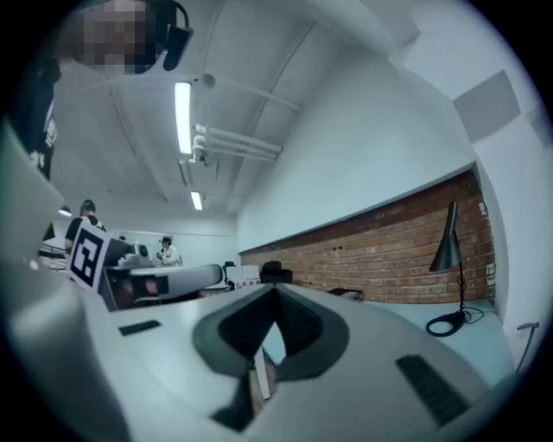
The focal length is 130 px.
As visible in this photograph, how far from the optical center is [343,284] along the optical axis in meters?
0.960

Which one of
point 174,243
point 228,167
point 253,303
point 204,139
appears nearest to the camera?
point 253,303

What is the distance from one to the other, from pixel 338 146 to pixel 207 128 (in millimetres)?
1568

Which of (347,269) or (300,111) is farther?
(300,111)

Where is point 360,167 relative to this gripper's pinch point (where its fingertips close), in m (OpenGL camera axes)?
(0.582, 0.421, -0.662)

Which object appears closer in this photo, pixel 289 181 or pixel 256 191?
pixel 289 181

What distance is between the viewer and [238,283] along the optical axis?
2.135m

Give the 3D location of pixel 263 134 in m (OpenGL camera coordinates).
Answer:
(-0.227, 1.414, -1.863)

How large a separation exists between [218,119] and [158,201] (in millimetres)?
4255

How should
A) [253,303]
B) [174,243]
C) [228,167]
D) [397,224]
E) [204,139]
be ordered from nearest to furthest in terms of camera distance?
[253,303] < [397,224] < [204,139] < [228,167] < [174,243]

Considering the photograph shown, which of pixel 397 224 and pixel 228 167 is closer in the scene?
pixel 397 224

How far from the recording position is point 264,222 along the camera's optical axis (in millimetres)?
2267

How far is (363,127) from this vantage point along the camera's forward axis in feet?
2.354

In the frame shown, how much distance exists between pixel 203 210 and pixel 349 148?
5027 millimetres

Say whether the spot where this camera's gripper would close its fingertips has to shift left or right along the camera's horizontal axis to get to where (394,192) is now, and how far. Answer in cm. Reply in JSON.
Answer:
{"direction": "right", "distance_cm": 66.6}

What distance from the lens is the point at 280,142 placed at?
75.94 inches

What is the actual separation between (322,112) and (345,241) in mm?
1320

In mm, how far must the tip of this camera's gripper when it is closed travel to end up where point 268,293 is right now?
11

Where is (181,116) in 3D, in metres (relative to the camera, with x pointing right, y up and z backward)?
(-1.198, 1.299, -1.118)

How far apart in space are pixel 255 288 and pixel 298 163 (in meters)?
1.569

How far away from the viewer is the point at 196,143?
150.8cm

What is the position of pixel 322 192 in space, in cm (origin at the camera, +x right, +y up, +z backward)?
(39.8, 25.6, -109.5)

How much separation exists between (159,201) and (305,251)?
546.0 centimetres

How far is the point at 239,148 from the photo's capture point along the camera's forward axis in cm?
177.9

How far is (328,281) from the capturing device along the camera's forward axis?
1105mm

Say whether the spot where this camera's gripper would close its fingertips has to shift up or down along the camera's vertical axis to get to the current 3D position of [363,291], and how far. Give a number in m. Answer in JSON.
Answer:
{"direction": "down", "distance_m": 0.478}

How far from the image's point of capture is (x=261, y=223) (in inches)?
95.93
